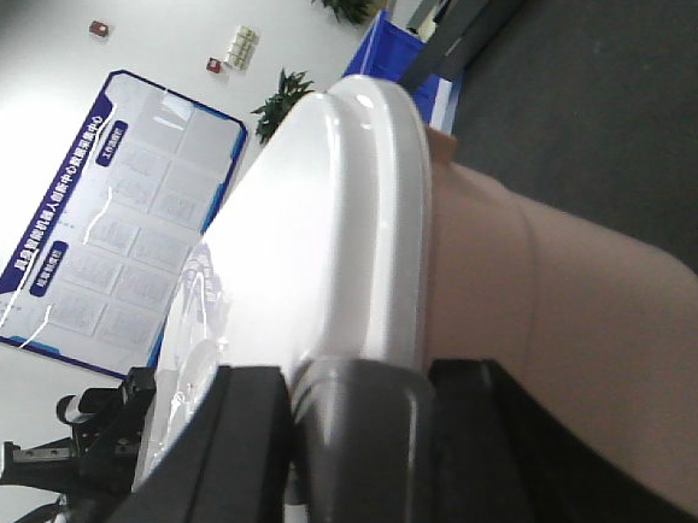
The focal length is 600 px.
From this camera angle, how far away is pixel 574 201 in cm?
51.9

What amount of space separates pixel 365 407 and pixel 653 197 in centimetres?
39.6

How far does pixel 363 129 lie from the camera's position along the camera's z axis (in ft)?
0.439

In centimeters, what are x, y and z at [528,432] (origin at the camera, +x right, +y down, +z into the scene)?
(2.5, 2.4, 8.5)

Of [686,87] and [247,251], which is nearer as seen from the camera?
[247,251]

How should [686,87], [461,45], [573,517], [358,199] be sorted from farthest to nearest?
[461,45]
[686,87]
[358,199]
[573,517]

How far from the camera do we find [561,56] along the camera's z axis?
0.642m

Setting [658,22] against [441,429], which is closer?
[441,429]

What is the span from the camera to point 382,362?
103 mm

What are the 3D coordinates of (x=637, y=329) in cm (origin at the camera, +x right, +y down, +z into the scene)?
(7.1, 1.7, 14.8)

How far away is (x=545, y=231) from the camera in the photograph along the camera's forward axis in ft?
0.484

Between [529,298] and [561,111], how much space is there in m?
0.520

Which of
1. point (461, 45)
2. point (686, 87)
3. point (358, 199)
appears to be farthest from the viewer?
point (461, 45)

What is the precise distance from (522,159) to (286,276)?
55.7 cm

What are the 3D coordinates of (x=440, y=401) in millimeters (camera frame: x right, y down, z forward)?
(14, 22, 94)

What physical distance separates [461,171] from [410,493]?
0.252 ft

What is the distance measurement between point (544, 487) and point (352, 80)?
111 mm

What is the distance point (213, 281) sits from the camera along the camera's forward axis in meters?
0.218

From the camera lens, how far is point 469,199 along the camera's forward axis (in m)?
0.135

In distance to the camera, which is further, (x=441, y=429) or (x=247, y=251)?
(x=247, y=251)

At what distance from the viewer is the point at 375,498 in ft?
0.304

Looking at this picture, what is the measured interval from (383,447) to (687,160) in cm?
39.5

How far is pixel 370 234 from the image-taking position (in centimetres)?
11.6
